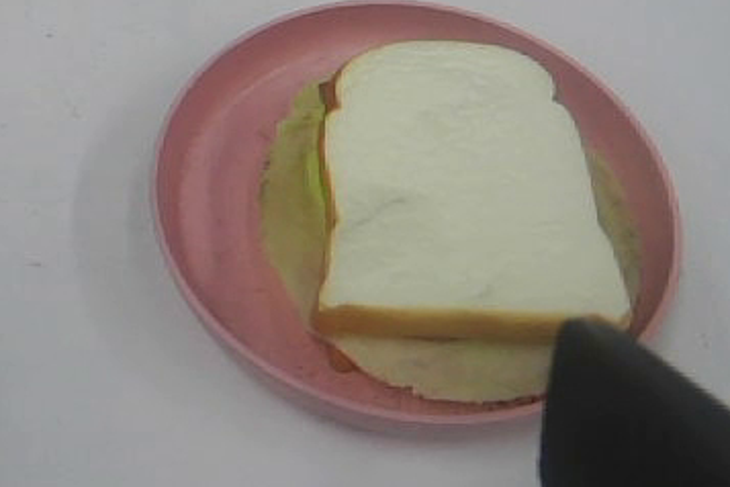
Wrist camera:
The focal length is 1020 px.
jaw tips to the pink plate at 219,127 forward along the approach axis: 0.31 meters
